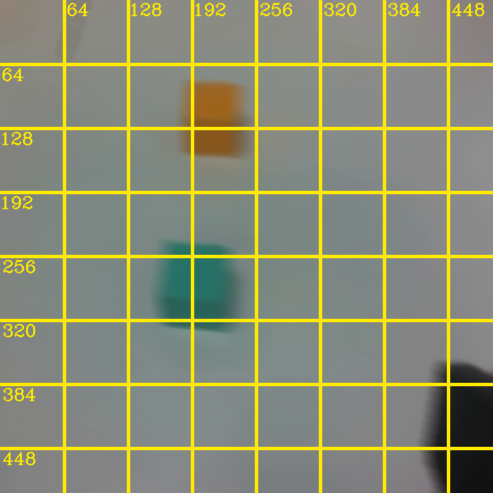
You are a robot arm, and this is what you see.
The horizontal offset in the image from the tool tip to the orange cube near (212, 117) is 0.021 metres right.
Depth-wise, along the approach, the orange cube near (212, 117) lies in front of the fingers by 0.359 metres.
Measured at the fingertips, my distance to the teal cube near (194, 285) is 0.250 metres.
